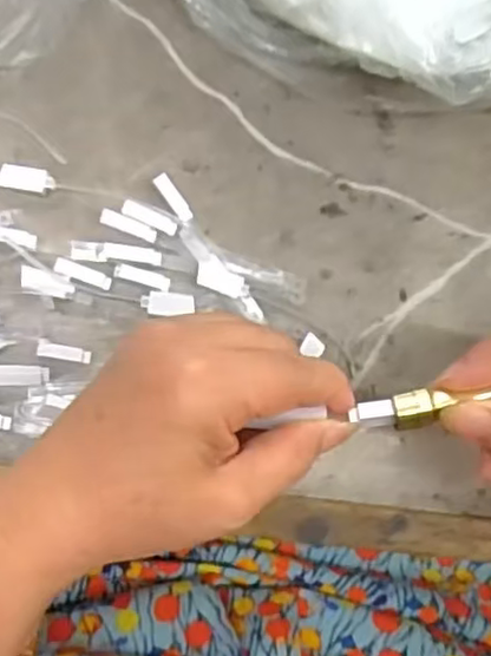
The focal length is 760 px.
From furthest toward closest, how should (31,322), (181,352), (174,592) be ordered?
(174,592) > (31,322) > (181,352)

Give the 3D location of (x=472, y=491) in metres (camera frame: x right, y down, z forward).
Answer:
(0.105, 0.076, 0.353)

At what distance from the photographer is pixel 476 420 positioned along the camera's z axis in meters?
0.272

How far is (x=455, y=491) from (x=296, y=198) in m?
0.155

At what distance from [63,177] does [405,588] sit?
27.1cm

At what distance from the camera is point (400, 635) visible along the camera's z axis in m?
0.384

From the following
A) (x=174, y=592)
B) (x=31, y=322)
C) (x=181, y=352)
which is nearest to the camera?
(x=181, y=352)

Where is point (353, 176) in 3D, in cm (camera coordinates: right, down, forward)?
(5.0, -7.0, 36.9)

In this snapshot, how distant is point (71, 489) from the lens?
9.24 inches

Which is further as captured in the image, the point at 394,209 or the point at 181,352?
the point at 394,209

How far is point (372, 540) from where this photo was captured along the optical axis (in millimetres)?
325

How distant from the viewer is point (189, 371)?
22.6 cm

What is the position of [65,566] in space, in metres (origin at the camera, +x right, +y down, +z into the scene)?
(-0.057, 0.076, 0.235)

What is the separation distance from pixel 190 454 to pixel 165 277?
135 mm

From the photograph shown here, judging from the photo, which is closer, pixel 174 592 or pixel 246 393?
pixel 246 393

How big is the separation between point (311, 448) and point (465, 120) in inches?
7.71

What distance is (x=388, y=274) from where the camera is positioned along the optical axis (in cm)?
36.4

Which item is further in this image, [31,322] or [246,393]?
[31,322]

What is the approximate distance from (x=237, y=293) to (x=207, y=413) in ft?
0.429

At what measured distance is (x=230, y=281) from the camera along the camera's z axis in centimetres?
35.1

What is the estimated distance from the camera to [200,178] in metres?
0.362

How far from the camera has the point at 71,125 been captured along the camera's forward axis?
359mm

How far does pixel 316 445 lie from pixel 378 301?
4.56 inches
